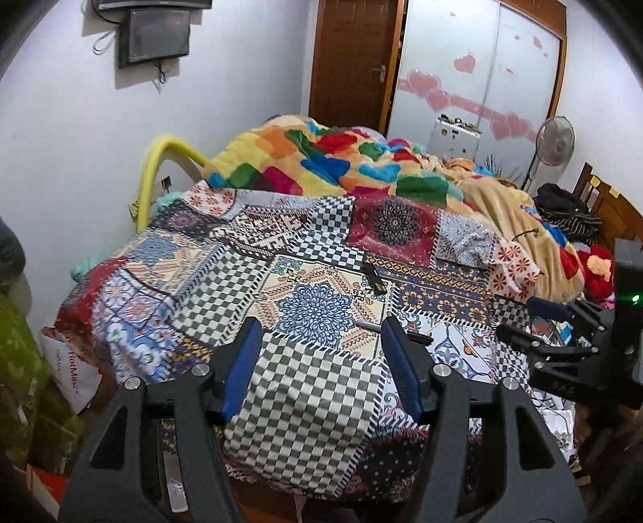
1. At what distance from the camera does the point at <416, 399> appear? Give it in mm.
72 millimetres
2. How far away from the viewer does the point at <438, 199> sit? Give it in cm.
58.3 centimetres
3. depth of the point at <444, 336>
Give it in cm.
37.6 centimetres
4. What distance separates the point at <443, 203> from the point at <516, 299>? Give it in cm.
30.9 centimetres
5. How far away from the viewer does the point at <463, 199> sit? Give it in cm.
62.4 centimetres
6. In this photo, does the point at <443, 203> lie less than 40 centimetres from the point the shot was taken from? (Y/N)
N
